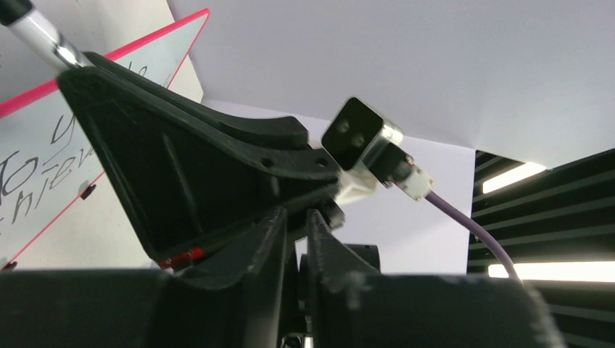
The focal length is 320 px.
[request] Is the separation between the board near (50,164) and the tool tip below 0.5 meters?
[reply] Yes.
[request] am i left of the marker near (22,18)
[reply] No.
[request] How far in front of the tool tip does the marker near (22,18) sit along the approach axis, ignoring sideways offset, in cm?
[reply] 1.6
